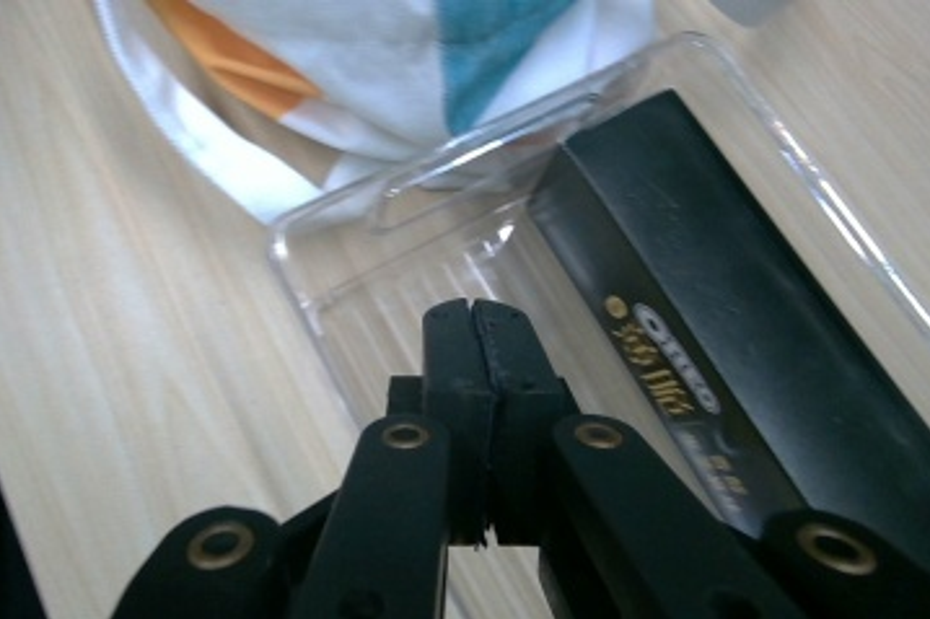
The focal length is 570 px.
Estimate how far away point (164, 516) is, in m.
0.200
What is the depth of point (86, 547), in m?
0.196
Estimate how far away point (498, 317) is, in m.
0.100
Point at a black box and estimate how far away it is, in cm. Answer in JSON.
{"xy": [793, 423], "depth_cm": 16.2}
